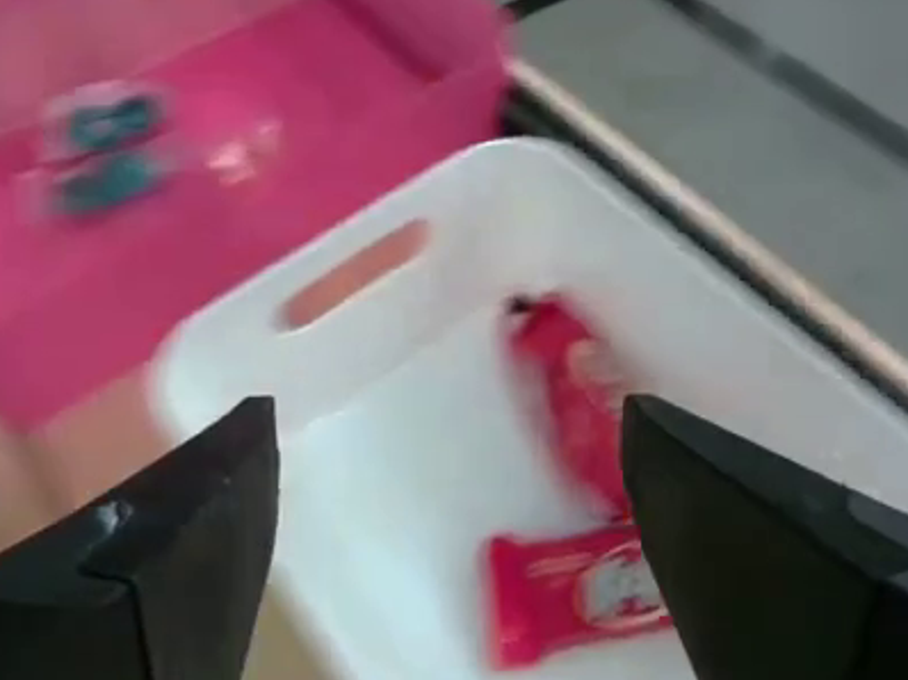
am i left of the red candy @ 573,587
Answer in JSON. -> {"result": true}
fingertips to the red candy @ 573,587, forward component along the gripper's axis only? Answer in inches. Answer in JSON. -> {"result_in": 3.2}
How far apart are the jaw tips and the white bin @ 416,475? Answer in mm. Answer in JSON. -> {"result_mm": 152}
